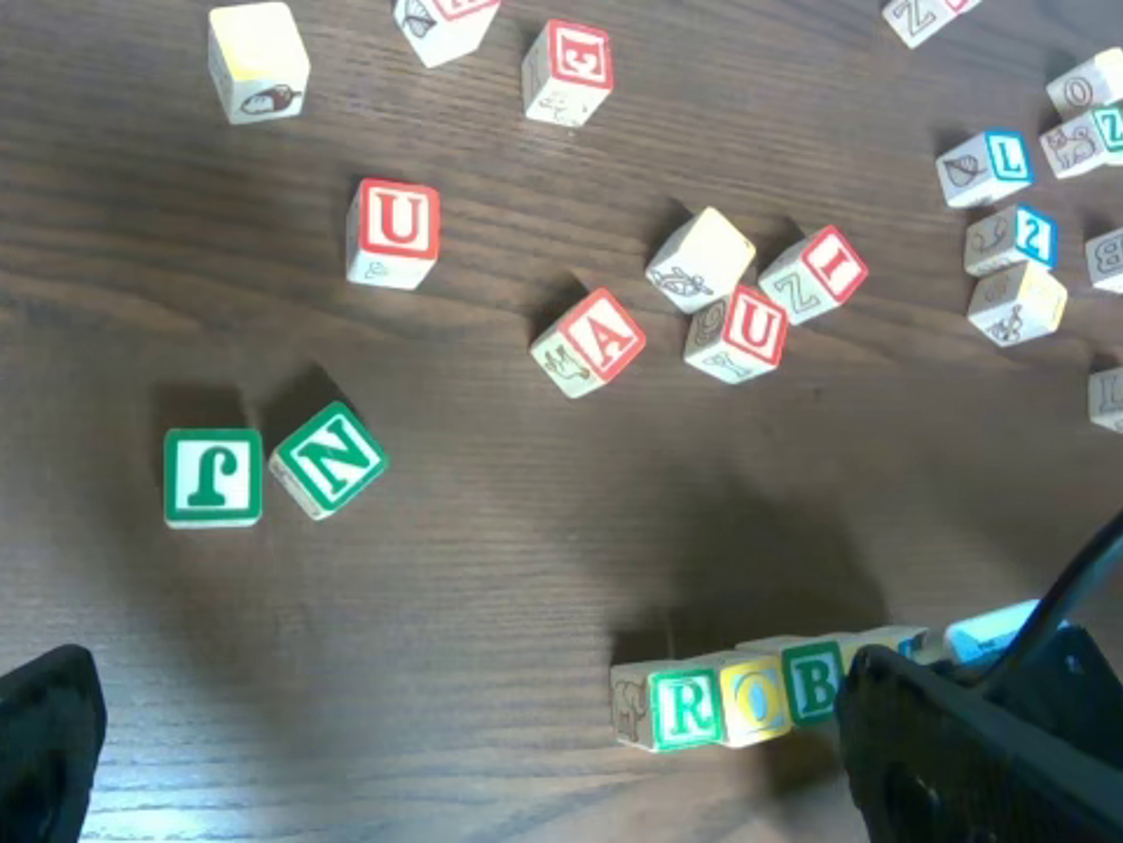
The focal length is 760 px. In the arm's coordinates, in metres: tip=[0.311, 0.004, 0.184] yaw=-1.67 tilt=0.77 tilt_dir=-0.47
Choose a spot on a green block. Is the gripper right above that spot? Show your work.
Green block: pixel (211, 457)
Spot straight below the gripper: (283, 640)
Offset right in the picture ≈ -0.030 m
Offset up in the picture ≈ 0.058 m
Picture right, in the arm's axes = (cos(yaw), sin(yaw)) = (cos(-1.67), sin(-1.67)) = (-0.099, -0.995)
Picture up, in the arm's axes = (-sin(yaw), cos(yaw)) = (0.995, -0.099)
Move = offset right × picture right + offset up × picture up = -0.030 × (-0.099, -0.995) + 0.058 × (0.995, -0.099) = (0.061, 0.024) m
Goal = tip + move = (0.311, 0.004) + (0.061, 0.024) = (0.372, 0.028) m
Distance to move = √(0.061² + 0.024²) = 0.066 m
Lined up (within 0.02 m)? 0.066 ≥ 0.02, so no
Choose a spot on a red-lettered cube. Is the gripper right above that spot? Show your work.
Red-lettered cube: pixel (394, 225)
Spot straight below the gripper: (283, 640)
Offset right in the picture ≈ 0.027 m
Offset up in the picture ≈ 0.151 m
Picture right, in the arm's axes = (cos(yaw), sin(yaw)) = (cos(-1.67), sin(-1.67)) = (-0.099, -0.995)
Picture up, in the arm's axes = (-sin(yaw), cos(yaw)) = (0.995, -0.099)
Move = offset right × picture right + offset up × picture up = 0.027 × (-0.099, -0.995) + 0.151 × (0.995, -0.099) = (0.148, -0.042) m
Goal = tip + move = (0.311, 0.004) + (0.148, -0.042) = (0.459, -0.038) m
Distance to move = √(0.148² + (-0.042)²) = 0.154 m
Lined up (within 0.02 m)? 0.154 ≥ 0.02, so no
